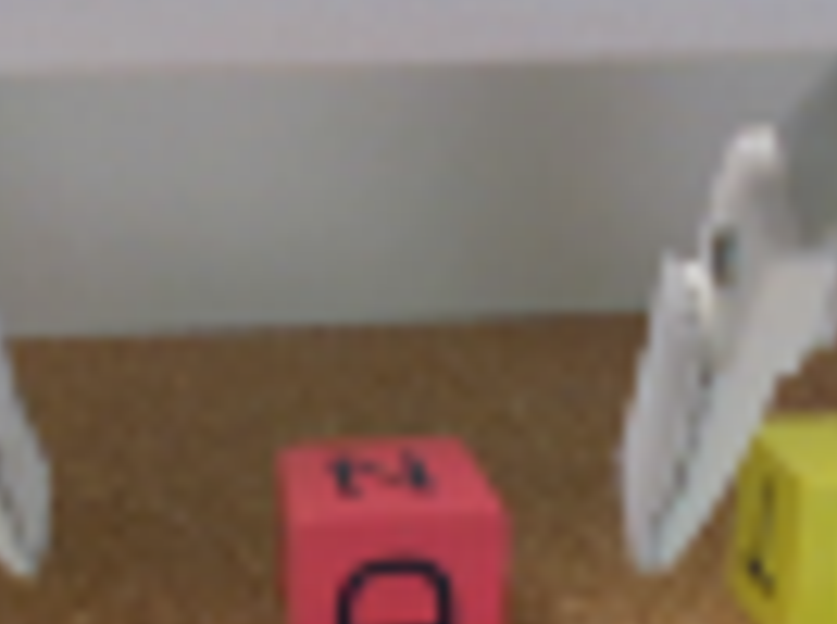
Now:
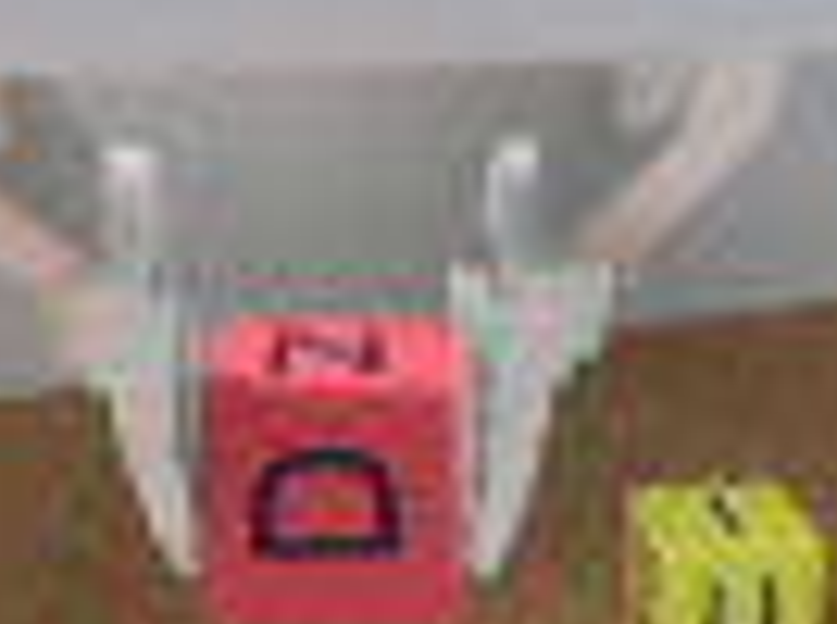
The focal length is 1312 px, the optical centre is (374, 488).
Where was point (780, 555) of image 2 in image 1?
out of view
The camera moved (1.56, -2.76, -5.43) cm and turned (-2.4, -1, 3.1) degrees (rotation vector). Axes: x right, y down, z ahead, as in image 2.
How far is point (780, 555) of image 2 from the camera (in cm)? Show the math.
In image 1: out of view, so can't triangulate
Depth: about 26.9 cm
